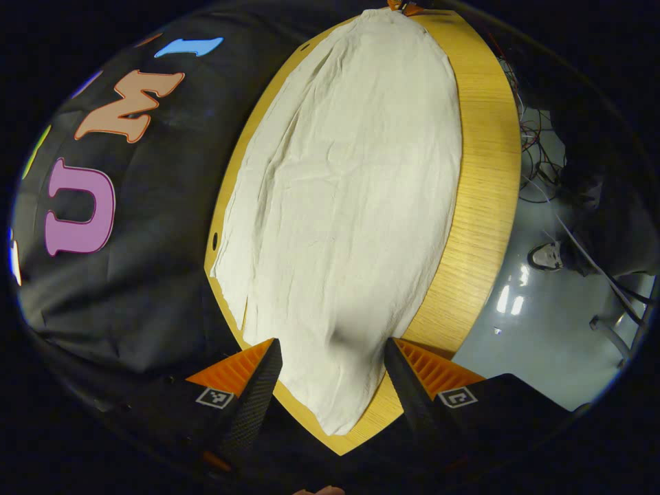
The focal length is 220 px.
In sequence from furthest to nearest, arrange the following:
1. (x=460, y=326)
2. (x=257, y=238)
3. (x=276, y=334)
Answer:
(x=257, y=238)
(x=276, y=334)
(x=460, y=326)

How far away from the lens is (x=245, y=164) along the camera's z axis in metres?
0.422

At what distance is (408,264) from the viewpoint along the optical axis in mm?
131

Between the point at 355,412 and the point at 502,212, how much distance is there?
20.8 centimetres

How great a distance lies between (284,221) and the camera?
0.251m

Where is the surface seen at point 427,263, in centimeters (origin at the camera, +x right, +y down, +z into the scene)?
(5.9, 1.1, 12.3)

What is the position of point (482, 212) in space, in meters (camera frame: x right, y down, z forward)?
(0.086, -0.023, 0.102)

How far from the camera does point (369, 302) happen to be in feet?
0.492

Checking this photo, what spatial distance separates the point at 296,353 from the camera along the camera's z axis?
0.208 m

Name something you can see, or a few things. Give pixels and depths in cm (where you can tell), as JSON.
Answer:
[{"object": "shoe", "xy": [545, 256]}, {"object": "wooden table", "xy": [487, 179], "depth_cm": 9.8}, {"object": "black cloth wall", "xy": [136, 240]}]

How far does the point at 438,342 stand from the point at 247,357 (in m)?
0.116

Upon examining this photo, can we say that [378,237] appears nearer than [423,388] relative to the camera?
No

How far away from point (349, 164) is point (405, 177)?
0.060m

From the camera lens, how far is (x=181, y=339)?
0.549m

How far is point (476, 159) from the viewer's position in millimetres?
102

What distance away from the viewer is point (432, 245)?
12.2 centimetres

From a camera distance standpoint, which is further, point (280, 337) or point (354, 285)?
point (280, 337)

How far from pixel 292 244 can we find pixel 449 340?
0.592 ft
